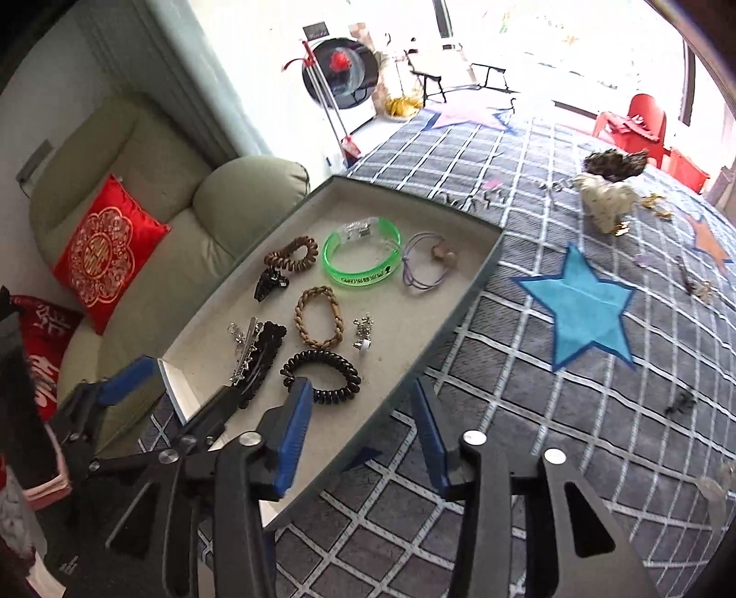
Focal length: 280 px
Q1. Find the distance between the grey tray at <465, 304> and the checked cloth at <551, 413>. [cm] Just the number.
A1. 10

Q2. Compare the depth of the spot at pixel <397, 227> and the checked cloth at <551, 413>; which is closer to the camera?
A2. checked cloth at <551, 413>

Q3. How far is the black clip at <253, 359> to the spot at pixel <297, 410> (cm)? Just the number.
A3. 16

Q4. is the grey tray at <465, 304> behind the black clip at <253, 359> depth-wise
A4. no

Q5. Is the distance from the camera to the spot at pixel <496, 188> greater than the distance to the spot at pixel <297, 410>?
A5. yes

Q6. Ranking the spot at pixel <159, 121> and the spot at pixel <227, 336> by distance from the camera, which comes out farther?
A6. spot at pixel <159, 121>

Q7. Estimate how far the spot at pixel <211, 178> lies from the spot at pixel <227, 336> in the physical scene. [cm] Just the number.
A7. 66

